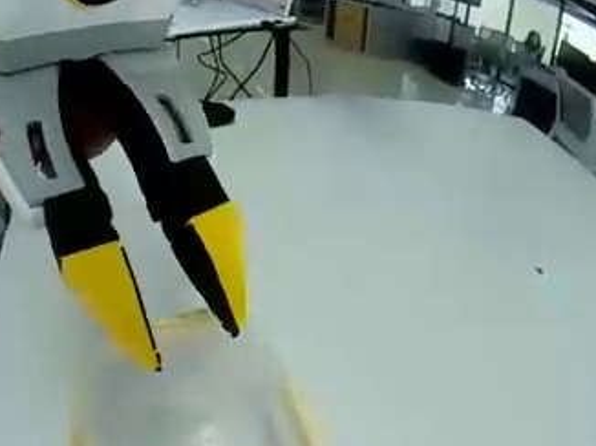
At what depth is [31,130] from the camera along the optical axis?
11.8 cm

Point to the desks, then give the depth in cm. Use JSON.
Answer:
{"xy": [251, 4], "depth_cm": 73.0}

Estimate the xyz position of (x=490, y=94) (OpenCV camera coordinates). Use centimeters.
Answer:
(257.0, -173.2, 439.9)

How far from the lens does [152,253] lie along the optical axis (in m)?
0.34

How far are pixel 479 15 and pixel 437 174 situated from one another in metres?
5.46

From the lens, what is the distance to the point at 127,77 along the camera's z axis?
5.63 inches

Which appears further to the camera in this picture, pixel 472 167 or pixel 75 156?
pixel 472 167

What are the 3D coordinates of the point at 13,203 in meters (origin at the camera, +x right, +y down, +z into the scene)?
(-0.342, -0.038, 0.381)

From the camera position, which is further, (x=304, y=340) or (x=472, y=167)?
(x=472, y=167)

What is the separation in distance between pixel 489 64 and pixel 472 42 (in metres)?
0.36

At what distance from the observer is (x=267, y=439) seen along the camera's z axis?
0.22 m

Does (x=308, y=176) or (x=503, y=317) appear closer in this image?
(x=503, y=317)

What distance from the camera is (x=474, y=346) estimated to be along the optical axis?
303 millimetres

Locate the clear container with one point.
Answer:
(196,424)

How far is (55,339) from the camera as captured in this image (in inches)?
9.73

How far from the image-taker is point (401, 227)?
0.42 meters

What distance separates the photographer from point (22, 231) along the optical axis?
34.2 centimetres

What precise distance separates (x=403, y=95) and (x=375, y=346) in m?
3.64

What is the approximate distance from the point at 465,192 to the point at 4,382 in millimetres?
572
